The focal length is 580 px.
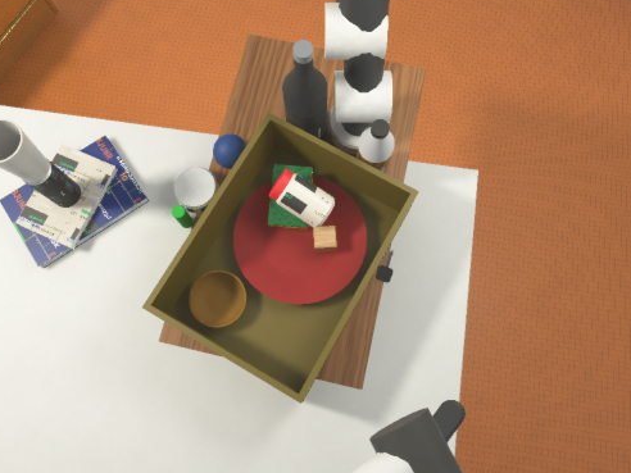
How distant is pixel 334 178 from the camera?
1.13 meters

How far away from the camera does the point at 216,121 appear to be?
2024 mm

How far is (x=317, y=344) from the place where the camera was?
3.443 ft

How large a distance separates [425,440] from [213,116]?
5.250 ft

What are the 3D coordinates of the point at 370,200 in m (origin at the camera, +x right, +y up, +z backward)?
(0.104, 0.069, -1.115)

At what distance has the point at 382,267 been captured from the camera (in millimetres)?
1082

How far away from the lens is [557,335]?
183.5 cm

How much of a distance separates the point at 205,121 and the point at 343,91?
3.721ft

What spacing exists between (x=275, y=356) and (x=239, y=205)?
0.29 m

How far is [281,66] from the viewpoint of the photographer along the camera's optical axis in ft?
3.91

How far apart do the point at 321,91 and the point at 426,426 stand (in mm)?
553

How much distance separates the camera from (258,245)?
1.09 meters

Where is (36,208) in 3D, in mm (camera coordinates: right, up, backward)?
(-519, 53, -1082)

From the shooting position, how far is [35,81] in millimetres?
2067

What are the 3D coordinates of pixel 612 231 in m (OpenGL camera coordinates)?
(0.970, 0.017, -1.916)

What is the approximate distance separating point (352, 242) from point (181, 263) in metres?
0.31

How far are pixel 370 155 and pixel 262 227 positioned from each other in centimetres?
25.0

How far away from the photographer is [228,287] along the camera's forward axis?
3.514ft
